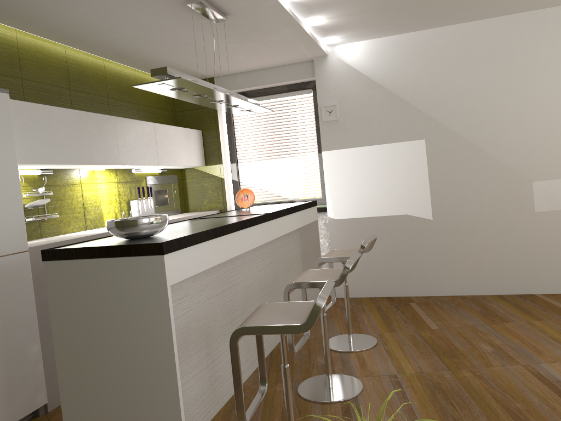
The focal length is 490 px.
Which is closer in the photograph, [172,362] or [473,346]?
[172,362]

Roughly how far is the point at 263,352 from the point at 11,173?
192 centimetres

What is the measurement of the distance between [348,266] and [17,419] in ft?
7.19

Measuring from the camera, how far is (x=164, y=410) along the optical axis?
85.6 inches

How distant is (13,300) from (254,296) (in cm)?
159

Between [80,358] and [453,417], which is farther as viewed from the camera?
[453,417]

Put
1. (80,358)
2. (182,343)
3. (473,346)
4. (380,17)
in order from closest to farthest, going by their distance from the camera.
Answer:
1. (80,358)
2. (182,343)
3. (473,346)
4. (380,17)

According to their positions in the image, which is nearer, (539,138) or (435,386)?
(435,386)

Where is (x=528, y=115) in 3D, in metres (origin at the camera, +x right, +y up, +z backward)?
(2.42, 0.92, -4.73)

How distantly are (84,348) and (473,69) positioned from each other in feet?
14.3

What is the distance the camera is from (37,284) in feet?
10.3

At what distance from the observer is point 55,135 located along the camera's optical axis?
3.58 m

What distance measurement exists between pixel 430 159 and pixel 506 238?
1089 millimetres

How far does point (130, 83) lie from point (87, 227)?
169cm

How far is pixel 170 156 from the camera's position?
202 inches

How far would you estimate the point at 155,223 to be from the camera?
2.41 m

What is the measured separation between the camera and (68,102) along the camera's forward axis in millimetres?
4203

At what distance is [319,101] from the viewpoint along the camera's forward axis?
5.33 meters

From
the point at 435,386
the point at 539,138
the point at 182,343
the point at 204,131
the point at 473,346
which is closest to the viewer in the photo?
the point at 182,343

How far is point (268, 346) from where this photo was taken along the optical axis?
3.87m

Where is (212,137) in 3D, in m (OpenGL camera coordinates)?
(-0.82, 0.88, -5.86)

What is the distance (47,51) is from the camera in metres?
4.02

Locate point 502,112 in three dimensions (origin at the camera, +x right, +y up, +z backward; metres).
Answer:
(2.19, 0.97, -4.80)
